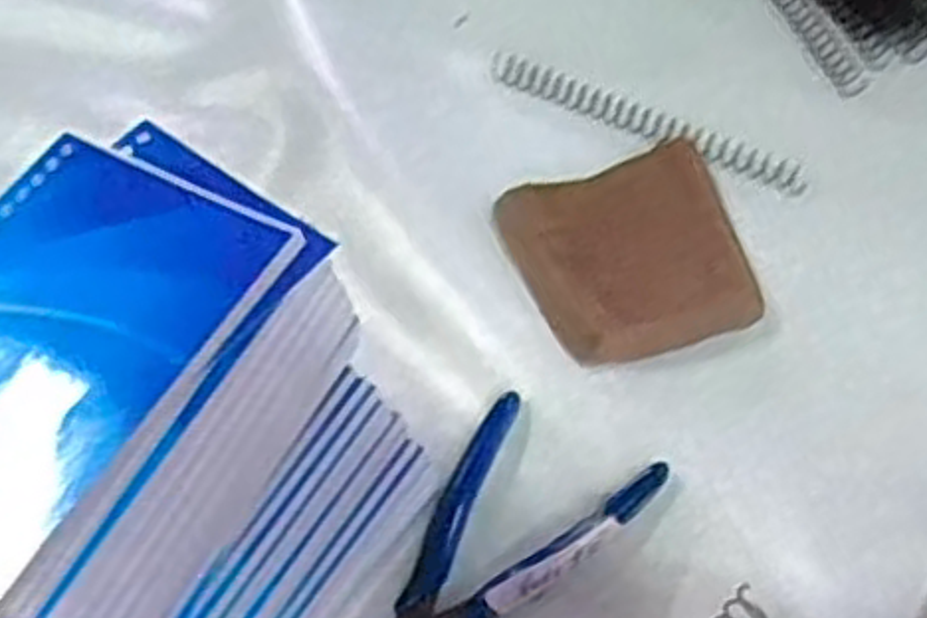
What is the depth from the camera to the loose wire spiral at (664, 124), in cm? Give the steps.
Opposite edges: (492, 63), (806, 187)
Real size across the line of sight ≈ 14.6 cm
Size in the image = sqrt((806 - 492)^2 + (187 - 63)^2) = 338 px
Focal length ≈ 1190 px
Depth = focal length * real size / size in the image = 1190 * 14.6 / 338 = 51.4 cm
